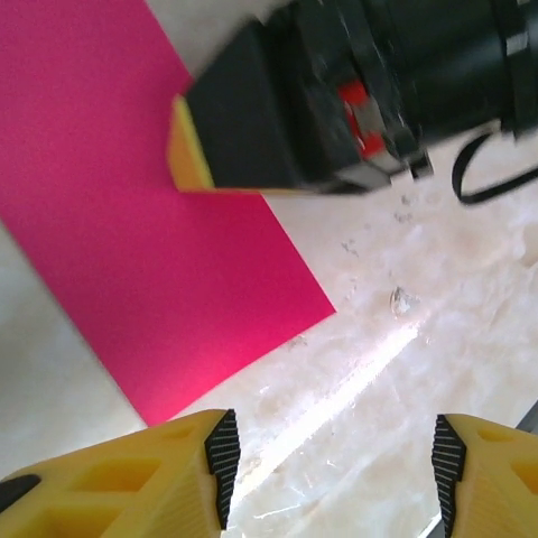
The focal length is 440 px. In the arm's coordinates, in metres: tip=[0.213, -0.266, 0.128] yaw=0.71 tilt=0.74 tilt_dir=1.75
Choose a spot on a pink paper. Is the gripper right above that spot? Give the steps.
Pink paper: at (179, 286)
Spot straight below the gripper: (229, 386)
Offset right in the picture ≈ -0.023 m
Offset up in the picture ≈ 0.044 m
Picture right, in the arm's axes = (cos(yaw), sin(yaw)) = (cos(0.71), sin(0.71)) = (0.758, 0.652)
Picture up, in the arm's axes = (-sin(yaw), cos(yaw)) = (-0.652, 0.758)
Move = offset right × picture right + offset up × picture up = -0.023 × (0.758, 0.652) + 0.044 × (-0.652, 0.758) = (-0.046, 0.018) m
New position = tip + move = (0.213, -0.266) + (-0.046, 0.018) = (0.167, -0.248) m
Distance to move = √((-0.046)² + 0.018²) = 0.049 m
Lined up (within 0.02 m)? 0.049 ≥ 0.02, so no
